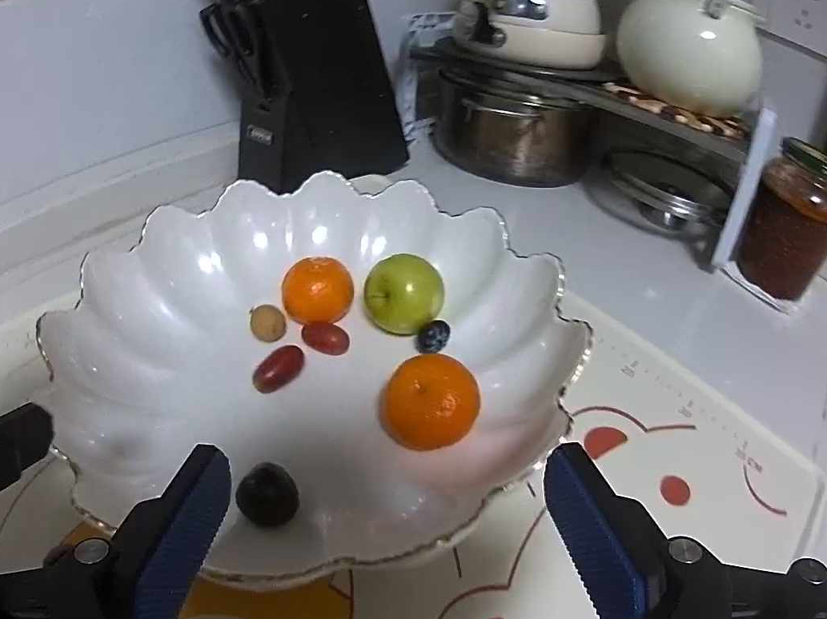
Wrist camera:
At the same range, which of the green apple or the dark plum would return fewer points to a depth camera? -> The dark plum
Applying a synthetic depth-of-field filter focused right near the lens, which would lose less detail, the small tan fruit near [267, 322] or the dark plum? -> The dark plum
Project the centers of the dark plum and the green apple onto the image's horizontal axis. Which end of the resulting interval, right or left, comes from the green apple? -> Right
If I tell someone standing where the camera is to look right of the blueberry to find the small tan fruit near [267, 322], is that correct advice? -> No
After exchanging the positions of the small tan fruit near [267, 322] and the dark plum, would the camera see the dark plum as the more distant of the two? -> Yes
A caption banner slides in from one edge of the photo. From which edge, bottom or top, must it come to cover the dark plum before the small tan fruit near [267, 322]? -> Bottom
